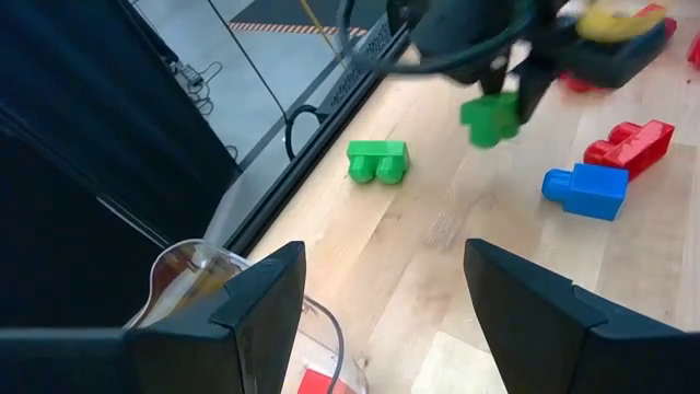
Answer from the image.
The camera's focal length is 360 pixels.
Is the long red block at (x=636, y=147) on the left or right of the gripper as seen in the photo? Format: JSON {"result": "right"}
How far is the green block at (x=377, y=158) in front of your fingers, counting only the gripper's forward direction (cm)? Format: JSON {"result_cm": 27.6}
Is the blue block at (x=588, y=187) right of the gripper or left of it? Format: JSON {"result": "right"}
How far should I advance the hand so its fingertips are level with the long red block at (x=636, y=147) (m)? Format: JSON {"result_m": 0.199}
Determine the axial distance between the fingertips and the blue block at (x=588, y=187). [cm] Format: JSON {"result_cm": 17.8}
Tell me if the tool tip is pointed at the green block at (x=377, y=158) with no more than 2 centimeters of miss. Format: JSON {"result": false}
